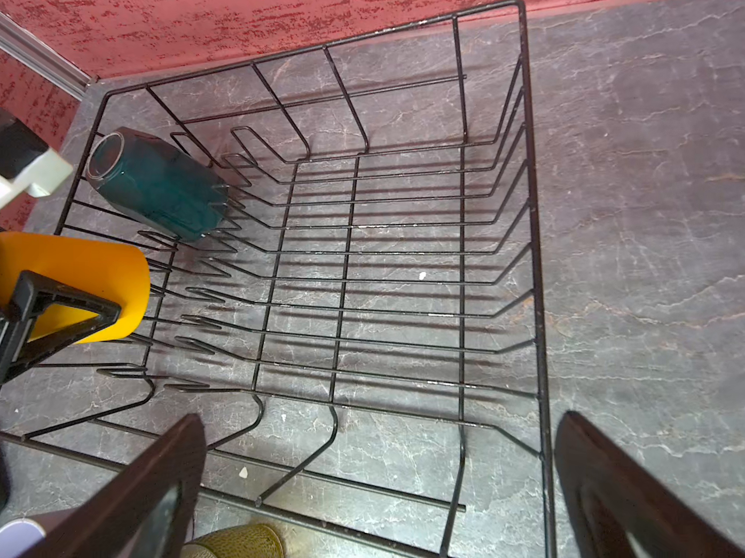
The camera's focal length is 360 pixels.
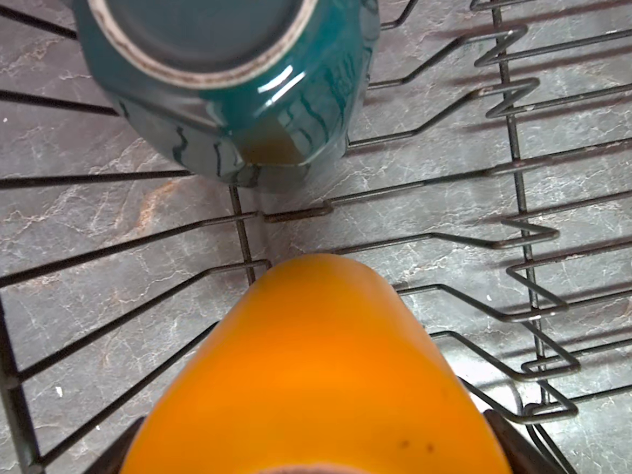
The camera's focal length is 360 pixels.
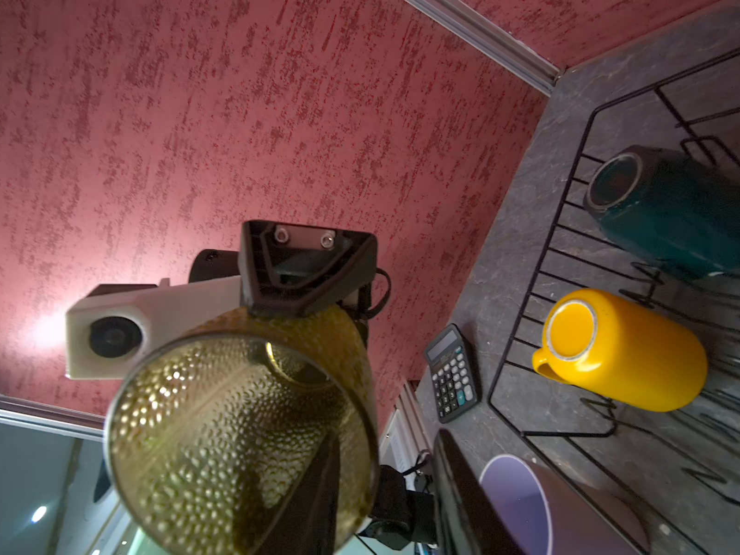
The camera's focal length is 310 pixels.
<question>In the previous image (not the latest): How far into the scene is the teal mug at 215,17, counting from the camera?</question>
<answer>Approx. 68 millimetres.</answer>
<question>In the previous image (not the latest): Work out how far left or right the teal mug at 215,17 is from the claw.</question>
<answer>Left: 19 millimetres.</answer>
